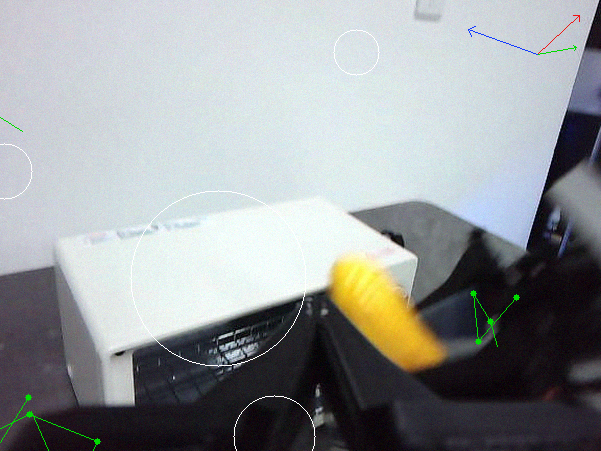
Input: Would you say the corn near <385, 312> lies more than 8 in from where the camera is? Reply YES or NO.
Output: YES.
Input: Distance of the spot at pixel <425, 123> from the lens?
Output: About 44.8 in.
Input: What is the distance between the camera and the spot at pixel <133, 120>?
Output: About 31.0 in.
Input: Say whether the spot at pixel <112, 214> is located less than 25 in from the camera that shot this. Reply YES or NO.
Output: NO.
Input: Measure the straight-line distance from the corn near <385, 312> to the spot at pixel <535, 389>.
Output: About 3.6 in.
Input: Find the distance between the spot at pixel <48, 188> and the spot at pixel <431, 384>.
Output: About 27.9 in.
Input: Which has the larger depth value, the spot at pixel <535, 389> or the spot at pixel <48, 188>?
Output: The spot at pixel <48, 188>.
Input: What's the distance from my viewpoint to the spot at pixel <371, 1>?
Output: About 36.2 in.
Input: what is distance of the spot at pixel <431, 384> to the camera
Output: About 10.3 in.
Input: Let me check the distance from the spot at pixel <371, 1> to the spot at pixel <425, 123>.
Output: About 13.1 in.
